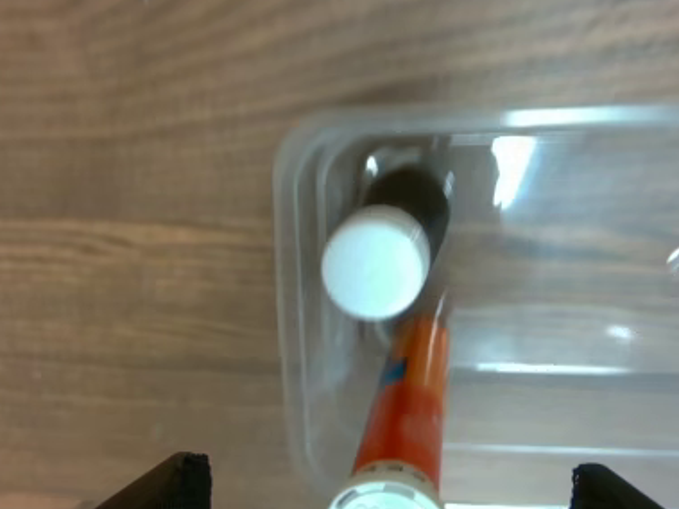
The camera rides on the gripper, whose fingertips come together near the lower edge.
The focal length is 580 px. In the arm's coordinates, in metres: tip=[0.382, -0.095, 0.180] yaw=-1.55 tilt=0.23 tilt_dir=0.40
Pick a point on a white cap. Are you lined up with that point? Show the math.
White cap: at (375, 260)
Where the gripper would land: (420, 255)
Offset right in the image ~ -0.009 m
Offset up in the image ~ 0.022 m
Image right, in the arm's axes = (cos(yaw), sin(yaw)) = (cos(-1.55), sin(-1.55)) = (0.021, -1.000)
Image up, in the arm's axes = (-sin(yaw), cos(yaw)) = (1.000, 0.021)
Move = offset right * image right + offset up * image up = -0.009 * (0.021, -1.000) + 0.022 * (1.000, 0.021) = (0.022, 0.009) m
Goal = tip + move = (0.382, -0.095) + (0.022, 0.009) = (0.404, -0.086) m
Distance to move = sqrt(0.022**2 + 0.009**2) = 0.024 m
Lined up (within 0.02 m)? 0.024 >= 0.02, so no
